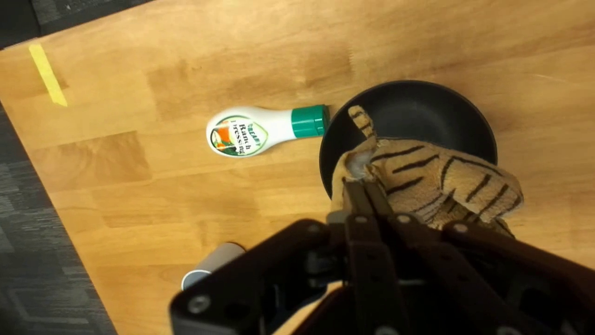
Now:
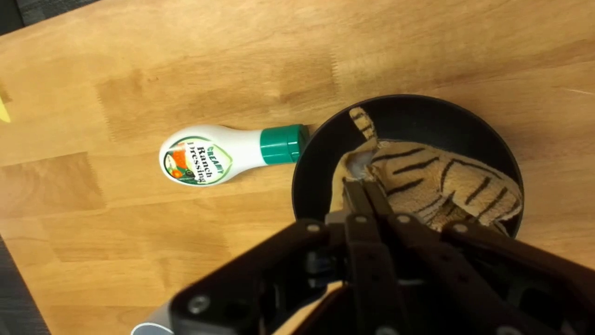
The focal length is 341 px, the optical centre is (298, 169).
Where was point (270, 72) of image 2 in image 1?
[298, 62]
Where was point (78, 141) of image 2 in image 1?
[129, 122]
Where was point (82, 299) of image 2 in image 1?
[127, 260]
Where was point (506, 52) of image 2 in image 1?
[487, 45]
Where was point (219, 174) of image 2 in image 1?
[257, 146]
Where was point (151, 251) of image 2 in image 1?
[191, 215]
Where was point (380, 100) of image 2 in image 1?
[387, 85]
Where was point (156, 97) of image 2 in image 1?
[199, 83]
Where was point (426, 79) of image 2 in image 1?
[425, 67]
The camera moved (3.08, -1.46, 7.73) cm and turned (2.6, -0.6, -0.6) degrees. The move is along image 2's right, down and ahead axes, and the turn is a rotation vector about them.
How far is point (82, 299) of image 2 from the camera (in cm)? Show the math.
Match in image 1: (127, 260)
Lens distortion: small
Without the rotation = (127, 260) rotated by (-2.6, 0.6, 0.6) degrees = (128, 274)
Parallax in x = 128 - 82 = 46 px
Pixels from centre = 128 - 298 = -170 px
Depth = (focal length · move right - pixels from centre · move ahead) / parallax = (341 · 3.08 - (-170) · 7.73) / 46 = (1050.28 - (-1314.1)) / 46 = 2364.38 / 46 = 51.4 cm
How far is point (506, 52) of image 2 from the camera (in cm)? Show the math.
Match in image 1: (487, 45)
Lens distortion: small
Without the rotation = (487, 45) rotated by (-2.6, 0.6, 0.6) degrees = (490, 64)
Parallax in x = 490 - 506 = -16 px
Pixels from centre = 490 - 298 = 192 px
Depth = (focal length · move right - pixels from centre · move ahead) / parallax = (341 · 3.08 - 192 · 7.73) / (-16) = (1050.28 - 1484.16) / (-16) = -433.88 / (-16) = 27.1 cm
